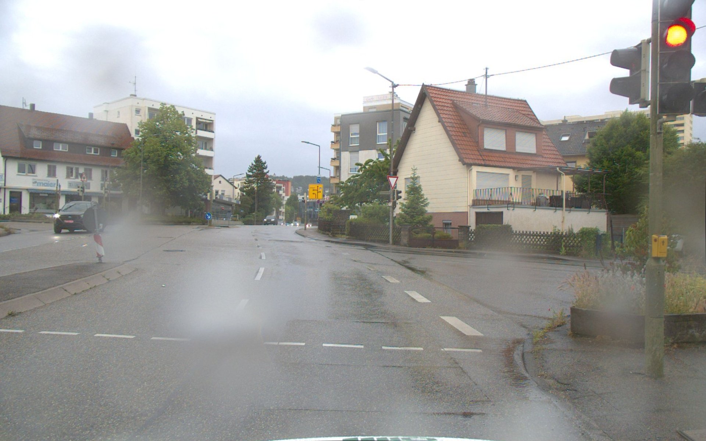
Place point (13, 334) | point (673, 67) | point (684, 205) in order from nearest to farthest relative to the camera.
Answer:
1. point (673, 67)
2. point (13, 334)
3. point (684, 205)

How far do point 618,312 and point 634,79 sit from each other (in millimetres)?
2604

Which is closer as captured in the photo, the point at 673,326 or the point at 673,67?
the point at 673,67

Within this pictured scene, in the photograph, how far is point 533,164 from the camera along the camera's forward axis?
3508 centimetres

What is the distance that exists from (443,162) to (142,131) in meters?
48.7

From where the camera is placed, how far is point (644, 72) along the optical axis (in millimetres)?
5773

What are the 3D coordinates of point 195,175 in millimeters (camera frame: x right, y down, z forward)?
(-20116, -4845, 73226)

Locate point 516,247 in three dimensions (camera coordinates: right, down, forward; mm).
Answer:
(7223, 1358, 27195)

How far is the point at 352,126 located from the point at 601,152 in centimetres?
3047

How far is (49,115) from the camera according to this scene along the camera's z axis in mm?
75396

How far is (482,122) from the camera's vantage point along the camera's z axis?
33.8 metres

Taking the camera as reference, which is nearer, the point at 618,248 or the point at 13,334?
the point at 13,334

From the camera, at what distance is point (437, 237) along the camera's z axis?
31.6m

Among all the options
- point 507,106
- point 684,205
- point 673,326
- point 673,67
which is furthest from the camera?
point 507,106

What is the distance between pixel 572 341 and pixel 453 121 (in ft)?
93.8

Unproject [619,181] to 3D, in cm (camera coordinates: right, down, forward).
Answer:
(1738, -225, 3964)

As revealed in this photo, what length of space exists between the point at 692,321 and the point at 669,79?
2768mm

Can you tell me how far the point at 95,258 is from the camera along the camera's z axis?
14189mm

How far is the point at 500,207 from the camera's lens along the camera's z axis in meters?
30.8

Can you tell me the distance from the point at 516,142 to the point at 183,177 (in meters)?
47.6

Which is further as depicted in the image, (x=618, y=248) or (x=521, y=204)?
(x=521, y=204)

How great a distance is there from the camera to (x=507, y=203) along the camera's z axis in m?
30.3

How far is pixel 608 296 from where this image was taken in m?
7.47
